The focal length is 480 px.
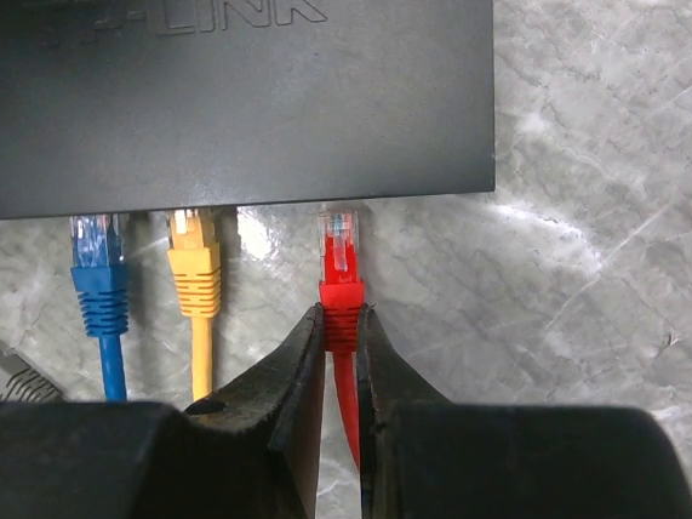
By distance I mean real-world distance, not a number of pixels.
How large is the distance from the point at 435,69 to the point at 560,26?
0.159 feet

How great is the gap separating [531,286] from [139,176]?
0.390 ft

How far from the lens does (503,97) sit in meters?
0.14

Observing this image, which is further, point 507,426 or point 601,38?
point 601,38

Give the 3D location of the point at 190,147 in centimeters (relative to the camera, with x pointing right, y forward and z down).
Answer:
(-4.0, 12.4, -2.9)

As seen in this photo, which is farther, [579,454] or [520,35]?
[520,35]

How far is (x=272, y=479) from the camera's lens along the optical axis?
0.05m

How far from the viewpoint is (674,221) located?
0.14m

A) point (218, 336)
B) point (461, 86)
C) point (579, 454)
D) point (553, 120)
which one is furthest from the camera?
point (218, 336)

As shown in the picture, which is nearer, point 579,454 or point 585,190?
point 579,454

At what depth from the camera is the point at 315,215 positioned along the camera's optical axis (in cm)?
15.1

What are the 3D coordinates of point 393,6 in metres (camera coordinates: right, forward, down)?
(0.011, 0.114, -0.061)

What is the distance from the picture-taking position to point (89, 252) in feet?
0.47

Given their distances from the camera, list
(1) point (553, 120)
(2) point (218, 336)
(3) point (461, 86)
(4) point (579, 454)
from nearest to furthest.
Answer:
(4) point (579, 454) → (3) point (461, 86) → (1) point (553, 120) → (2) point (218, 336)

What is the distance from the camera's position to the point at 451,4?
113 millimetres

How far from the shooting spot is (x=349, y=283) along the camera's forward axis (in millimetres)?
142

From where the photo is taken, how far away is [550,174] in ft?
0.47

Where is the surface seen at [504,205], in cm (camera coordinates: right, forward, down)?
(4.9, 14.5, -1.7)

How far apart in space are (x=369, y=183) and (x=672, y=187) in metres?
0.09

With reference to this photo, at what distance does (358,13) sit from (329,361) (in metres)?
0.08

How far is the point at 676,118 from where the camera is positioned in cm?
13.6

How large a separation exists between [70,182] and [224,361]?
7.3cm

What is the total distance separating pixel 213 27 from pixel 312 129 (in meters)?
0.04
